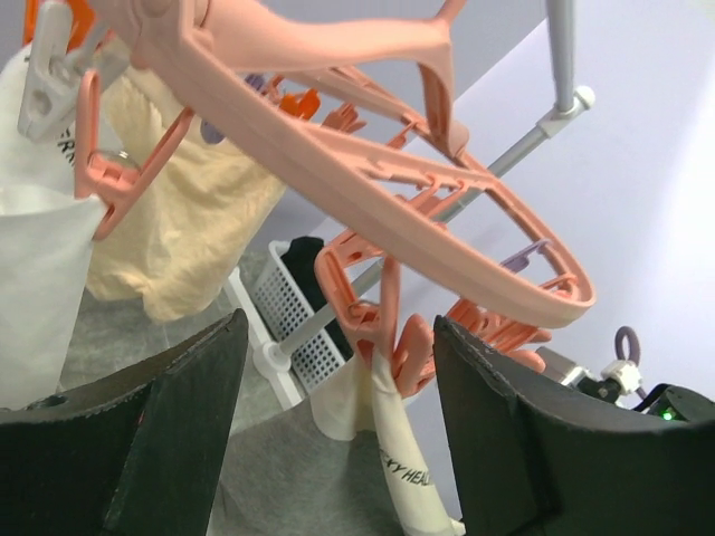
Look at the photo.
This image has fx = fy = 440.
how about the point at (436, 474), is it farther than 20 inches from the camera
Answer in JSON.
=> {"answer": true}
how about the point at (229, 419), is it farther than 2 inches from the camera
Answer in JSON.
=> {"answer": true}
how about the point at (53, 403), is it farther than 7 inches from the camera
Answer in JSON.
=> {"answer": false}
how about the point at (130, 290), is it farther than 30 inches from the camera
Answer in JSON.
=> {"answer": false}
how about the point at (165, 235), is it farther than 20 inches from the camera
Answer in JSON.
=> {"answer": false}
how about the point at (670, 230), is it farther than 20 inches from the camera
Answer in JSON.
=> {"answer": true}
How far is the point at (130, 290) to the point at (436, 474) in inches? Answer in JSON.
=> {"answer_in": 26.9}
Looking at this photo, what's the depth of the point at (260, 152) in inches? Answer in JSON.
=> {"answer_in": 5.1}
